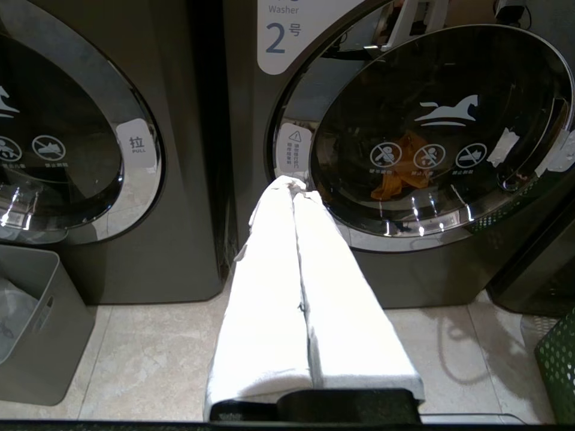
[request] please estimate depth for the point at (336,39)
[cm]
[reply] 54.1 cm
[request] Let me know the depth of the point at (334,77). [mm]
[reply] 587 mm
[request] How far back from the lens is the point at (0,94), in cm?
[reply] 57.3 cm
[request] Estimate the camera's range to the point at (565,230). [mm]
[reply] 902 mm
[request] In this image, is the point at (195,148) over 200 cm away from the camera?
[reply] Nope
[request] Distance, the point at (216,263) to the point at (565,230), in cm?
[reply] 80.0 cm
